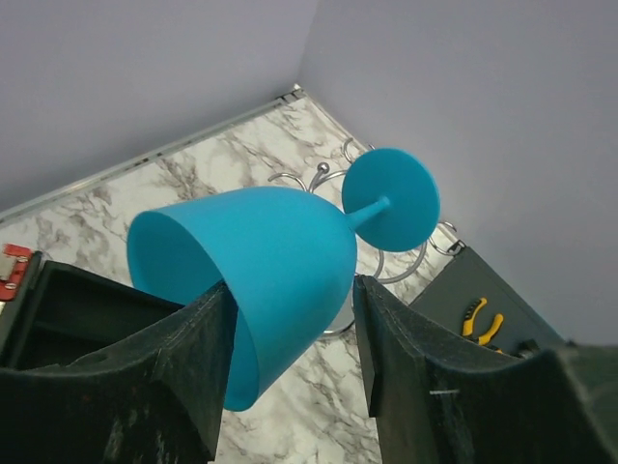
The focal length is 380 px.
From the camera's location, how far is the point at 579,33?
1.550 feet

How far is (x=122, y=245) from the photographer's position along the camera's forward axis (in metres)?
0.574

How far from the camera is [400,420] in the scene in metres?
0.076

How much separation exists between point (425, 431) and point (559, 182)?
2.091ft

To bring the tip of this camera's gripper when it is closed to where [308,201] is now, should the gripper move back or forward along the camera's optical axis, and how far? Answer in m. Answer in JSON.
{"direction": "forward", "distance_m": 0.031}

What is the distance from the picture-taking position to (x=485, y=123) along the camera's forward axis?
0.614 m

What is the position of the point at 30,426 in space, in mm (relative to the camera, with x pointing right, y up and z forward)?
(-33, -22, 43)

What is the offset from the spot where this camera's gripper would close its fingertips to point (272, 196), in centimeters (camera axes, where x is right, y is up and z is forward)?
(-1.2, 3.7, 2.3)

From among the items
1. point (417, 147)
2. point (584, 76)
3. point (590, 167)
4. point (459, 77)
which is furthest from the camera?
point (417, 147)

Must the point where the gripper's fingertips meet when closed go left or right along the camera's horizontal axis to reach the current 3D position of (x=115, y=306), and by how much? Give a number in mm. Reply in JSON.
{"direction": "left", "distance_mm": 76}

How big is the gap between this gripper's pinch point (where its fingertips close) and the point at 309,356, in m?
0.452

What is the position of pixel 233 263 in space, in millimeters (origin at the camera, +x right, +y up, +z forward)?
(-27, -10, 131)

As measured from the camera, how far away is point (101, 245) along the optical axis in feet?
1.855

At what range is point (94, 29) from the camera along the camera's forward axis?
0.475 m

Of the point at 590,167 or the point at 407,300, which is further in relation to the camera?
the point at 407,300

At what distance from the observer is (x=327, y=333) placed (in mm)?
576

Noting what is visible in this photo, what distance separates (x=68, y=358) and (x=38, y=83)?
0.488m

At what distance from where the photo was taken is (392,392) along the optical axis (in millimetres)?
82

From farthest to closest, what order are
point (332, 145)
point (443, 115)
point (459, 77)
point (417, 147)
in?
point (332, 145) → point (417, 147) → point (443, 115) → point (459, 77)

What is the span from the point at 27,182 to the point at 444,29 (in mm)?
689

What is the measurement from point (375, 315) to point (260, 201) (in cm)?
8.3

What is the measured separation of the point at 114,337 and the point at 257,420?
415mm

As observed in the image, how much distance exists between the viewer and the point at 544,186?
59.5 cm

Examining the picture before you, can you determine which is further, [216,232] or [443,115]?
[443,115]

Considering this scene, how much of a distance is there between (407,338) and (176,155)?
67.4cm

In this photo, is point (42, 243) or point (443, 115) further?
point (443, 115)

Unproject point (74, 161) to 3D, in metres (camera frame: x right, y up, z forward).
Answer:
(-0.385, 0.118, 0.608)
